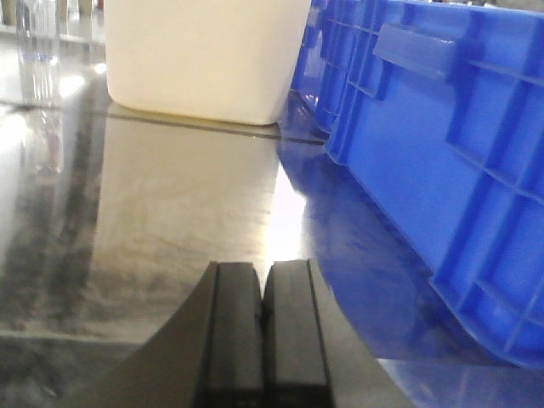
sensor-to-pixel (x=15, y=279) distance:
22 centimetres
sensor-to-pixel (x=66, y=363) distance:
18 centimetres
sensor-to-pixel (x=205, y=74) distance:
49 centimetres
